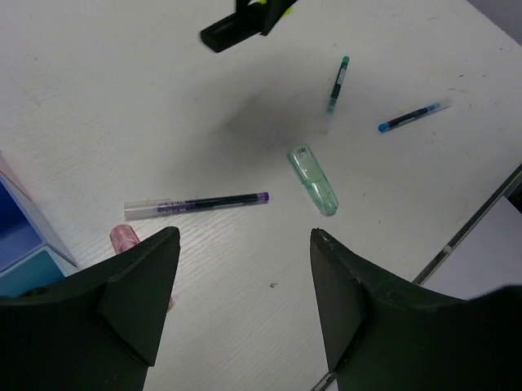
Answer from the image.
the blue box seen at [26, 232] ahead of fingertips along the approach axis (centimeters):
6.6
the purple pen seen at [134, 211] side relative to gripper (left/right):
left
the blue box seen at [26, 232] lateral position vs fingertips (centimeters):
left by 19.1
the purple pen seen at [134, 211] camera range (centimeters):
30.3
